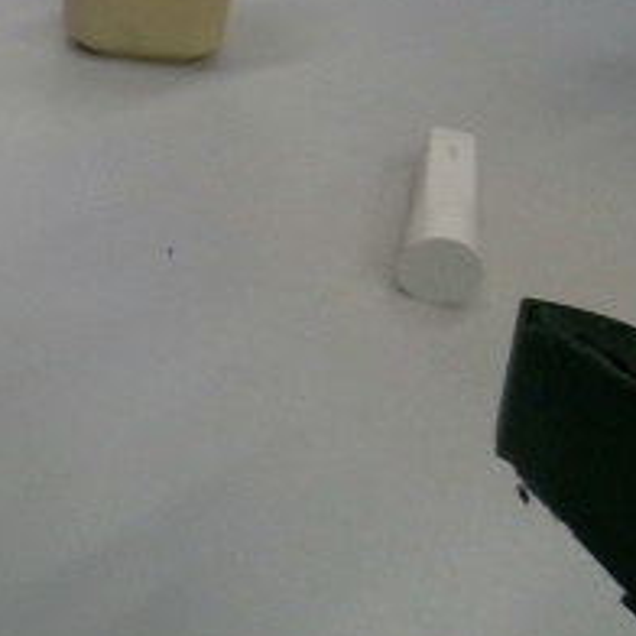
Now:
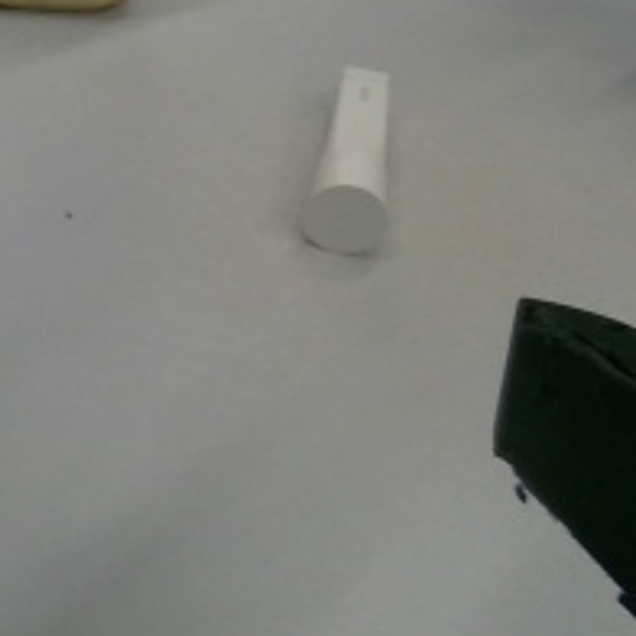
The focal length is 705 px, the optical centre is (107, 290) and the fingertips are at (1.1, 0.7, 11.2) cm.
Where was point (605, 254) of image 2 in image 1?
out of view
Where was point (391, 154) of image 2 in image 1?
[480, 210]
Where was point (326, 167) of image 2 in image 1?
[420, 220]
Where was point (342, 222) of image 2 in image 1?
[437, 273]
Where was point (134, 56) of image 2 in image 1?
[225, 106]
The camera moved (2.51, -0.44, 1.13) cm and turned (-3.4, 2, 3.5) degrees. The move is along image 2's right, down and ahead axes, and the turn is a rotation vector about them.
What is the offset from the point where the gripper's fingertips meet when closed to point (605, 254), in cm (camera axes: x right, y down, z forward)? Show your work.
Match in image 1: out of view, so can't triangulate
Estimated depth ≈ 23.6 cm
Right of the camera ≈ 16.9 cm
Down from the camera ≈ -1.2 cm
Offset = (right, down, depth) - fingertips = (16.9, -1.2, 23.6) - (1.1, 0.7, 11.2) = (15.8, -1.9, 12.4) cm
Between the fingers? no
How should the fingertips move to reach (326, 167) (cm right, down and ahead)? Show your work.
Match in image 1: (420, 220)
Lens distortion: small
With the camera's turn undone = (420, 220) rotated by (3.4, -2, -3.5) degrees = (387, 161)
Disparity in x = 387 - 326 = 61 px
Pixels from centre = 387 - 107 = 280 px
Depth = (focal length * move right - pixels from centre * move ahead) / disparity = (705 * 2.51 - 280 * 1.13) / 61 = (1769.55 - 316.4) / 61 = 1453.15 / 61 = 23.8 cm
Right of the camera = (x - centre x) * depth / focal length = (326 - 107) * 23.8 / 705 = 7.4 cm
Down from the camera = (y - centre y) * depth / focal length = (167 - 290) * 23.8 / 705 = -4.2 cm
Offset = (right, down, depth) - fingertips = (7.4, -4.2, 23.8) - (1.1, 0.7, 11.2) = (6.3, -4.9, 12.6) cm
Between the fingers? no
